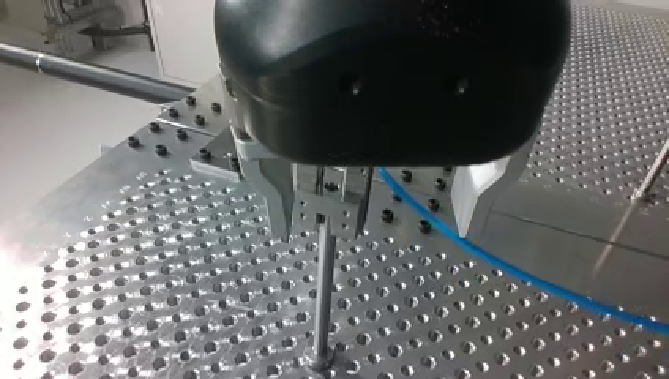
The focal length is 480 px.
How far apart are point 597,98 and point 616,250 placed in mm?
275

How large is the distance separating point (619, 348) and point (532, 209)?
0.439 ft

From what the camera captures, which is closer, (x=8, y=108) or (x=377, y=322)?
(x=377, y=322)

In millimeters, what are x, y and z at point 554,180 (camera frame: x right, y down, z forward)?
(193, -21, 433)

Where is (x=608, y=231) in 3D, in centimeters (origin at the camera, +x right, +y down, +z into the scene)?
(21.3, 2.1, 38.3)

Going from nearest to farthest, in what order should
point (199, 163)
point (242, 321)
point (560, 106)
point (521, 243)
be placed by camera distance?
point (242, 321) → point (521, 243) → point (199, 163) → point (560, 106)

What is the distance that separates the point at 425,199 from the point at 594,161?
7.38 inches

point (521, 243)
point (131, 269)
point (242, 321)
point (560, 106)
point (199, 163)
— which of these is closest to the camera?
point (242, 321)

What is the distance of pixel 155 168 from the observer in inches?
16.22

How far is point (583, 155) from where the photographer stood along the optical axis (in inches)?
18.49

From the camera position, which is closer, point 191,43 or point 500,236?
point 500,236

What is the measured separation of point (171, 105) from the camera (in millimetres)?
533

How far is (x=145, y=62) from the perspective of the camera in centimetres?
214.6

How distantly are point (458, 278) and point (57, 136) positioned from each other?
1766 mm

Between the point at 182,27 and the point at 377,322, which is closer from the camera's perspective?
the point at 377,322

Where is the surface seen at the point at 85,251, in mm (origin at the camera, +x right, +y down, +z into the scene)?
(-176, 33, 334)

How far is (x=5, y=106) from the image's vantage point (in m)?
1.838

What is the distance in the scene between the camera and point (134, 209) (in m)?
0.372

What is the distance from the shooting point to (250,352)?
0.918ft

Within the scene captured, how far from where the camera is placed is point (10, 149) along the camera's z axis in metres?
1.632

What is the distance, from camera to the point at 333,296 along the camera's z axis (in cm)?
31.6

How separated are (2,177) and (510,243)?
1.664 meters

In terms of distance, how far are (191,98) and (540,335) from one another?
1.308 ft
